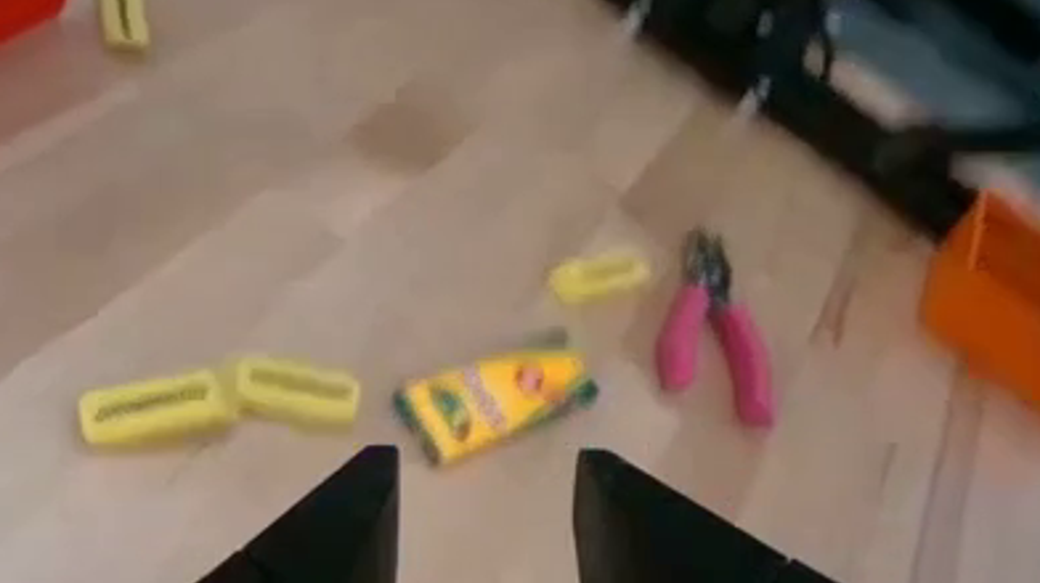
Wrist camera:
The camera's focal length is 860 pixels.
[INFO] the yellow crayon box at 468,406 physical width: 3.7 centimeters.
